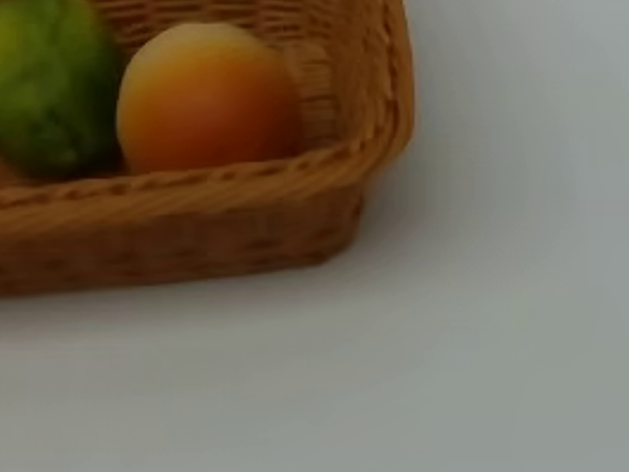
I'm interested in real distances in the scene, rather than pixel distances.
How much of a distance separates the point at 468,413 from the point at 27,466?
0.151m

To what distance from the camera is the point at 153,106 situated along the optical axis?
1.753 feet

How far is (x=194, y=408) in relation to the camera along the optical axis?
1.675ft

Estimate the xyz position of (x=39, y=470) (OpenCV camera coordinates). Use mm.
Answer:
(-93, 80, 499)

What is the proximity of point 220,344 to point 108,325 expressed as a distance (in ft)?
0.147

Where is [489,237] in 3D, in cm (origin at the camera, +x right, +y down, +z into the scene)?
(6.8, 0.0, 55.8)

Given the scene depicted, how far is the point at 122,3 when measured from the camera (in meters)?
0.667

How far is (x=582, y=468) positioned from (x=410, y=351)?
0.080 metres

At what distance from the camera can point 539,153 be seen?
592mm

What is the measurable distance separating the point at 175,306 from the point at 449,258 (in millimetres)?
105

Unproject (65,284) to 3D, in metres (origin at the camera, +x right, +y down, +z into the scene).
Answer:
(-0.093, 0.019, 0.555)

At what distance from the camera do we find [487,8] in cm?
67.2

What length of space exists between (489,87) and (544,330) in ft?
0.485

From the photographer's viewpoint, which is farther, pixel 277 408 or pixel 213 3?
pixel 213 3

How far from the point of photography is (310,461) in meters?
0.487

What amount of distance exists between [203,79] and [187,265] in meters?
0.069

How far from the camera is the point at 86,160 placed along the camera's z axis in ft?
1.910

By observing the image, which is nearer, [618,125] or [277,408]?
[277,408]

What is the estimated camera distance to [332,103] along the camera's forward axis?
624mm

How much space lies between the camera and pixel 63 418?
51.5 centimetres

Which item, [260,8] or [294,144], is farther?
[260,8]
